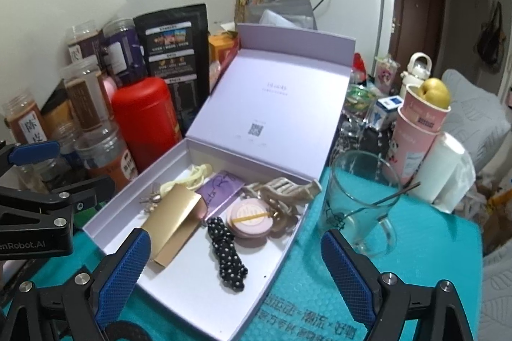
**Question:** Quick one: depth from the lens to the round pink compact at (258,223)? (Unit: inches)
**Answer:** around 10.4 inches

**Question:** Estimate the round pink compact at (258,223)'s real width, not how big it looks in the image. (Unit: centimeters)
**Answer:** around 5.2 centimeters

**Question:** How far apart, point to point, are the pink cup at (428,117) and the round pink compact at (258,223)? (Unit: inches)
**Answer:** around 11.5 inches

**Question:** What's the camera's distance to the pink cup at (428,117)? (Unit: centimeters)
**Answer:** around 23.9 centimeters

